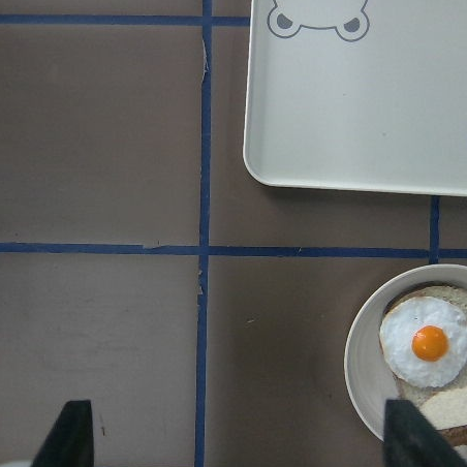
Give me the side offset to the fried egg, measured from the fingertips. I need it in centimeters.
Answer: 21.1 to the right
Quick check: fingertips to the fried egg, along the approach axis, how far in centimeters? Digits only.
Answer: 30.9
